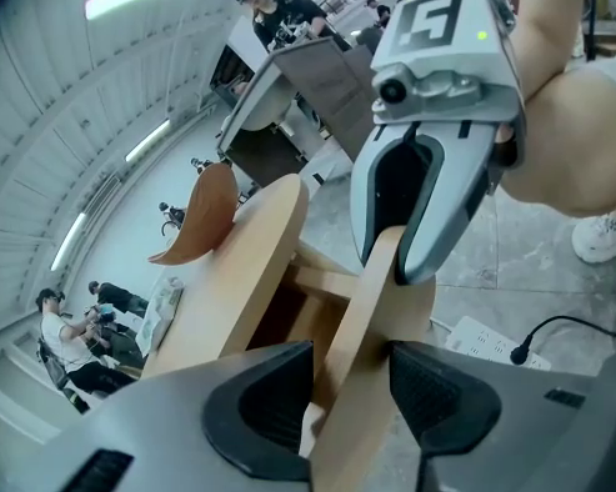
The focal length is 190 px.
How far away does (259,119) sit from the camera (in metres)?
0.885

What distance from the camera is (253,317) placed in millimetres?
122

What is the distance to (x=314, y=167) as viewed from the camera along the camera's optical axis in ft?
4.108

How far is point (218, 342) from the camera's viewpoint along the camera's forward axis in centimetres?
12.1

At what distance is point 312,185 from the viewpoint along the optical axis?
176.6 centimetres

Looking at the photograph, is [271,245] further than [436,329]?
No

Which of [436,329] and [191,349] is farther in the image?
[436,329]

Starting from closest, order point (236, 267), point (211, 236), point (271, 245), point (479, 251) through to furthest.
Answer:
point (271, 245)
point (236, 267)
point (211, 236)
point (479, 251)

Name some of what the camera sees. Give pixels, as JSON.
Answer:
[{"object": "panel", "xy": [375, 349]}]

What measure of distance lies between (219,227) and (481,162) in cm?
35.9

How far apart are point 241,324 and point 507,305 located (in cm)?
53.1

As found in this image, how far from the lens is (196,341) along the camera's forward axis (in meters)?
0.160

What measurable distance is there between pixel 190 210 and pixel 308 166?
1298 millimetres

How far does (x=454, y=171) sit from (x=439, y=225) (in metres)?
0.031

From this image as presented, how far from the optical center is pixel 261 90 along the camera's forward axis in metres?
0.643

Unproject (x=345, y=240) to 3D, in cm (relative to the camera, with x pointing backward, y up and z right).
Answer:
(-90.0, 2.8, 18.0)

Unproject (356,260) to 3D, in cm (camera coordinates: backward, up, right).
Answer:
(-76.3, -6.0, 20.1)

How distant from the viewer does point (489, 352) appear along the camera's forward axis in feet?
0.791
